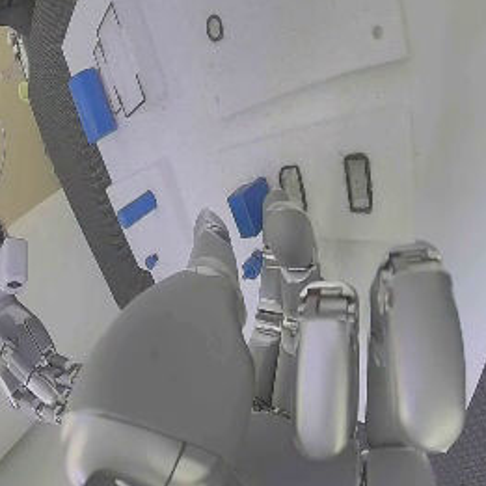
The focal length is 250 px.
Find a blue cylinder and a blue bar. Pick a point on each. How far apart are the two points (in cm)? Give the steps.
Blue cylinder: at (92, 107), depth ≈ 20.9 cm
Blue bar: at (138, 209), depth ≈ 21.5 cm
Difference in the image plane ≈ 10.1 cm
Depth difference = 21.5 - 20.9 = 0.6 cm
Straight-line distance = sqrt(difference in the image plane^2 + depth difference^2) = sqrt(10.1^2 + 0.6^2) = 10.1 cm
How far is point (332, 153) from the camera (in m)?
0.11
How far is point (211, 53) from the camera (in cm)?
12.3
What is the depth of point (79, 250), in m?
1.46
